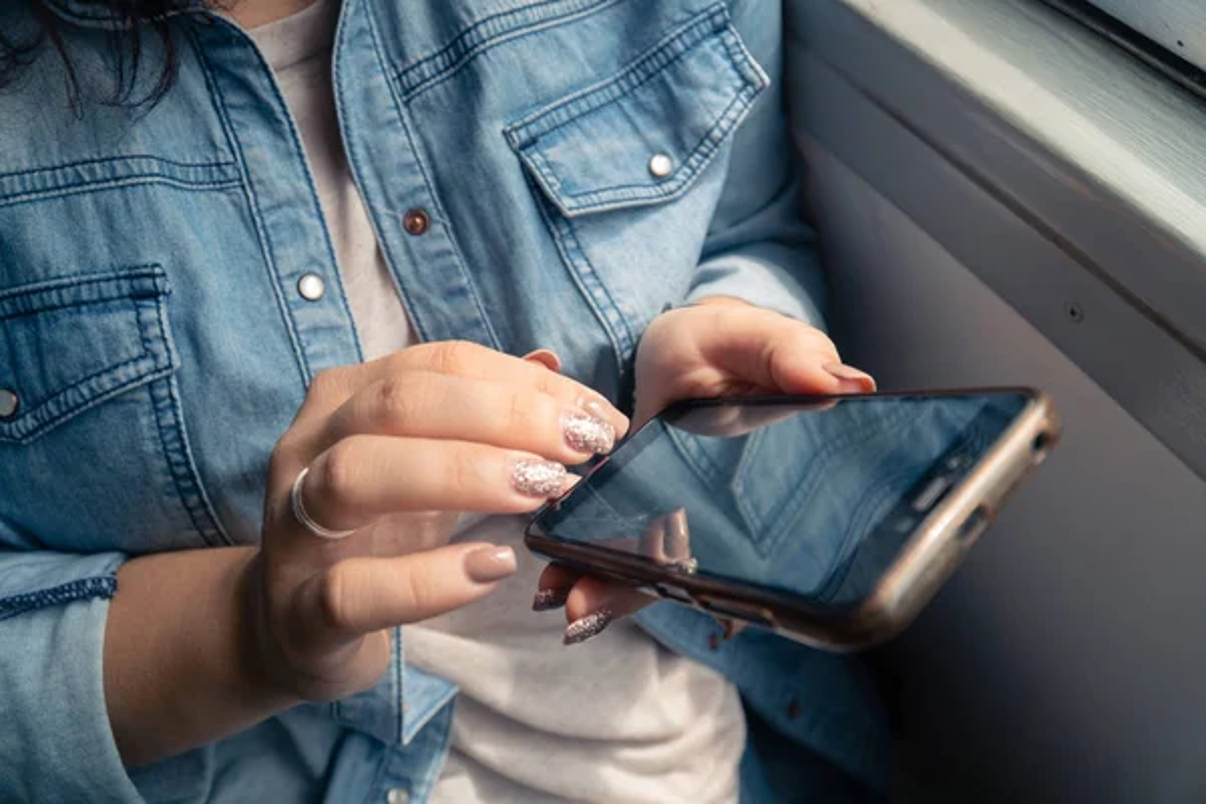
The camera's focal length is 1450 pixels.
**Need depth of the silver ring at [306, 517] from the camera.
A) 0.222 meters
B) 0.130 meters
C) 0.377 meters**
C

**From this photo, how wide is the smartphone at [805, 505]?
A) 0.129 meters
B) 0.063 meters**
B

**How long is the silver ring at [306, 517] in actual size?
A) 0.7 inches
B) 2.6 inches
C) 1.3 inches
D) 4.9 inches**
A

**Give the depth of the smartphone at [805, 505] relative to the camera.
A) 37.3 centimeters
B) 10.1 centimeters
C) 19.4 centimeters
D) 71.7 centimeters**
A

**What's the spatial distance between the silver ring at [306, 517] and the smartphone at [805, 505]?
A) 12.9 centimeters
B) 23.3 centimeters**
A

